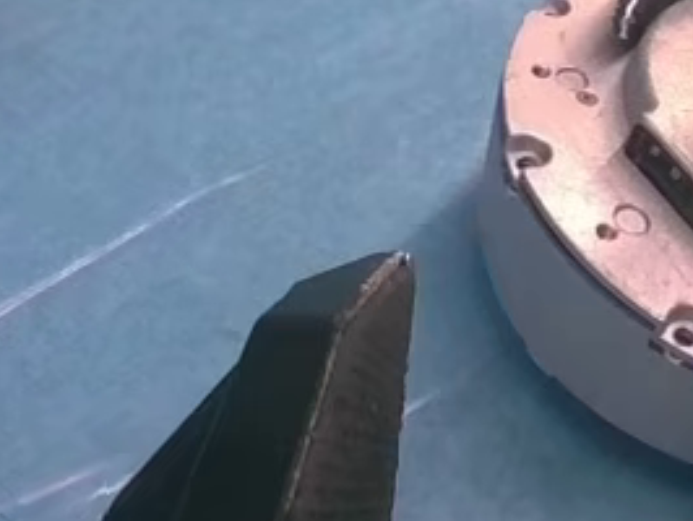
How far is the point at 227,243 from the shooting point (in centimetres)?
18.3

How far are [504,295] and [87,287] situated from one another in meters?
0.068

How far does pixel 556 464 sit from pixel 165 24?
0.404ft

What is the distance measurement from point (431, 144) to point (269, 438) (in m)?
0.133

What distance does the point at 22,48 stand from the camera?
21.2cm

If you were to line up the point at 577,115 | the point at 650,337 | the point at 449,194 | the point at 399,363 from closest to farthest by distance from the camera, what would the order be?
the point at 399,363
the point at 650,337
the point at 577,115
the point at 449,194

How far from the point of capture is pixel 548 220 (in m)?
0.143

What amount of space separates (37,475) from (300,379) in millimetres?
91

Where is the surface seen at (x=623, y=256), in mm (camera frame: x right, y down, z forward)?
(39, 0, 139)

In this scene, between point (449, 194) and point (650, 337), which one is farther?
point (449, 194)

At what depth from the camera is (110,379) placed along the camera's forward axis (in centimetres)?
16.6

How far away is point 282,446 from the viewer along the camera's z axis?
7.2 cm

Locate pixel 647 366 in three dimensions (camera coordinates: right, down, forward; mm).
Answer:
(42, 15, 138)

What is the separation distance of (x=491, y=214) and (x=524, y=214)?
15 millimetres

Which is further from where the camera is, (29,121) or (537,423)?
(29,121)

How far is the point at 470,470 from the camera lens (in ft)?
0.513

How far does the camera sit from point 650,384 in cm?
14.0

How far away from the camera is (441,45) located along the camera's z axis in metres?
0.218

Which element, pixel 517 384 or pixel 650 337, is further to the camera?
pixel 517 384

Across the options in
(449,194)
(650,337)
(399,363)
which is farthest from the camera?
(449,194)

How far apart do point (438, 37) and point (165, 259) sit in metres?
0.079

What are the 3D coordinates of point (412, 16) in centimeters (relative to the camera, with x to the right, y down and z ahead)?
(1.5, -5.4, 22.4)

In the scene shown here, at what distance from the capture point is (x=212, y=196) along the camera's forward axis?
0.623 ft
